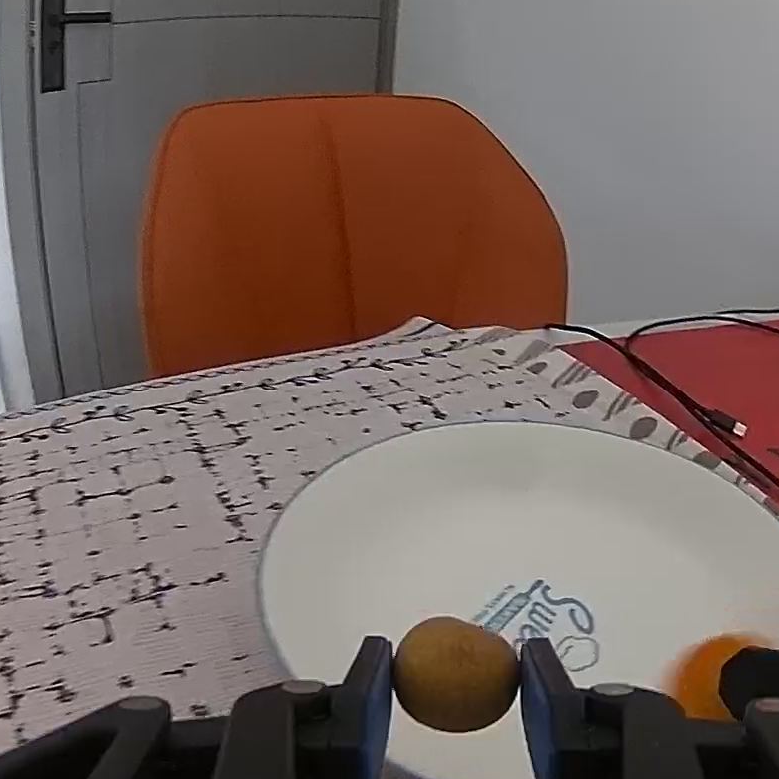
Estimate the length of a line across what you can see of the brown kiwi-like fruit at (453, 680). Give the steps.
Physical span ≈ 2.1 cm
Edge pixels: (436, 728), (474, 625)
Span in pixels = √((474 − 436)² + (728 − 625)²) = 110 px
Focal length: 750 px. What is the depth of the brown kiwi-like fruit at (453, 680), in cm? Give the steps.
Distance from the camera = focal length × physical span ÷ span in pixels = 750 × 2.1 ÷ 110 = 14.3 cm
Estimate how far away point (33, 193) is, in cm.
125.9
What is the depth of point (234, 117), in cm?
64.0
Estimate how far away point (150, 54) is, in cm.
124.7
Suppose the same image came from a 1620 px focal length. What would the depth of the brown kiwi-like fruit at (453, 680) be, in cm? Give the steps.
Distance from the camera = focal length × physical span ÷ span in pixels = 1620 × 2.1 ÷ 110 = 30.9 cm
